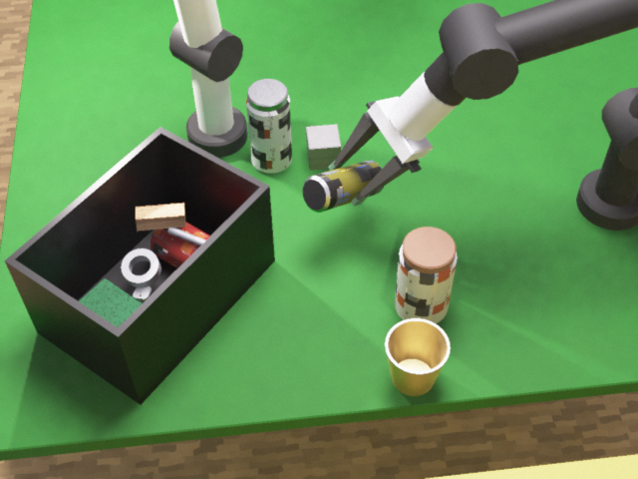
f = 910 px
depth of the jar near 269,126
Use feet. Roughly is fine. Just the number. -> 5
depth of the spot at pixel 414,85
Use feet. Roughly is fine. Just the number. -> 4
depth of the spot at pixel 257,137
Use feet. Roughly is fine. Just the number. -> 5
depth of the block near 159,217
Use feet. Roughly is fine. Just the number. -> 4
depth of the spot at pixel 102,478
Use feet. Roughly is fine. Just the number. -> 6
depth of the pen near 184,236
Use feet. Roughly is fine. Just the number. -> 4
I want to know how far the spot at pixel 267,145 is from the camera. Use feet. Roughly is fine. Just the number. -> 5
distance from camera to the spot at pixel 429,343, in feet? Roughly is fine. Just the number. -> 4
